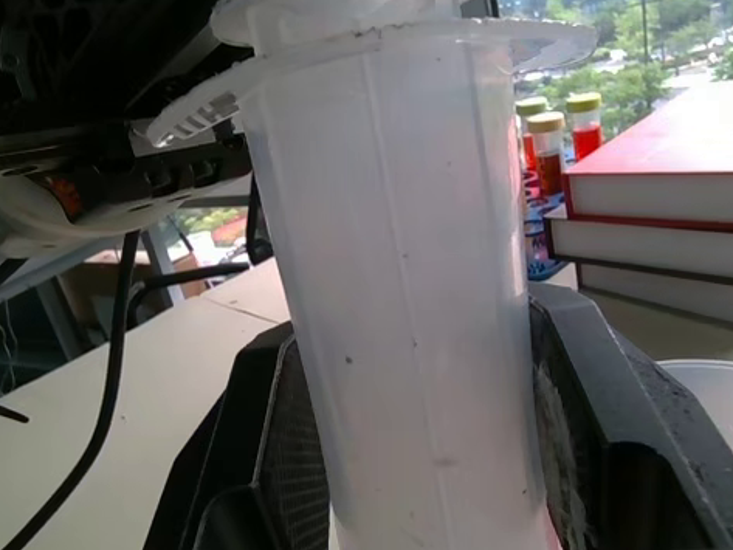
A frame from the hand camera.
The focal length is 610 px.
**Distance from camera: which is greater, pixel <729, 288> or pixel <270, 538>?**
Pixel <729, 288>, I'd say.

**Depth reading at pixel <592, 309>? Use cm.**
Maybe 8.1 centimeters.

**From the camera, how far is pixel <213, 515>? Use cm.**
I'd estimate 6.0 centimeters.

**Estimate how far from the lens pixel <388, 346> is. Use cm.**
Pixel <388, 346> sits about 7.9 centimeters away.

